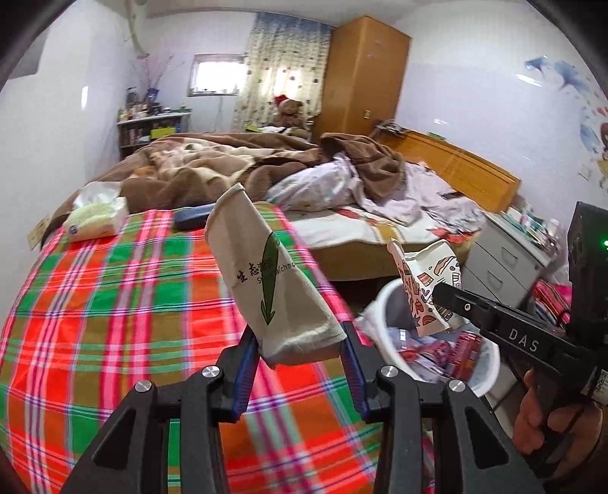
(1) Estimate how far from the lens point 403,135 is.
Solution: about 66.3 in
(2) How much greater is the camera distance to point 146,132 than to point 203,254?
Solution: about 52.6 in
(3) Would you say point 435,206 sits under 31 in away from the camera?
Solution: no
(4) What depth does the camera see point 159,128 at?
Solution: about 66.0 in
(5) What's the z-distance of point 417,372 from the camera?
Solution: about 11.0 in
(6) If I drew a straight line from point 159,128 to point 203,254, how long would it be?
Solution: about 88.1 in
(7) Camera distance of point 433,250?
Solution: about 7.3 in
